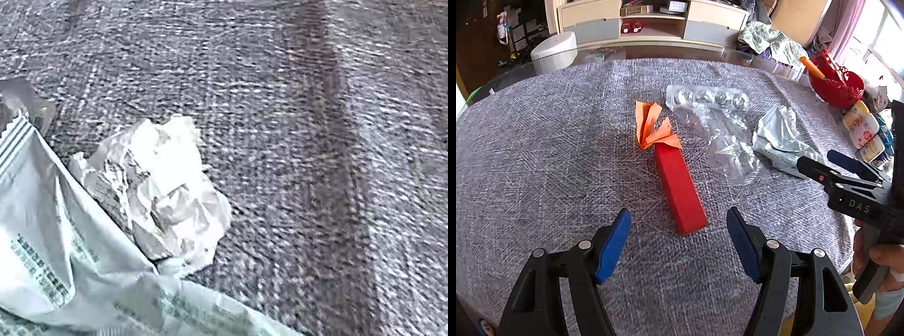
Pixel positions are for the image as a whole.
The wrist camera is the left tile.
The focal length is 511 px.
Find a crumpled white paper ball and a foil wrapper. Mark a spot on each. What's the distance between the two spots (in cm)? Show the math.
Crumpled white paper ball: at (167, 186), depth ≈ 14.8 cm
Foil wrapper: at (102, 327), depth ≈ 13.6 cm
Difference in the image plane ≈ 4.3 cm
Depth difference = 14.8 − 13.6 = 1.2 cm
Distance = √(difference in the image plane² + depth difference²) = √(4.3² + 1.2²) = 4.5 cm
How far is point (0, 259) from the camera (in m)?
0.150
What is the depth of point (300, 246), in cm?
16.6
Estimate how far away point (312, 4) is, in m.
0.248
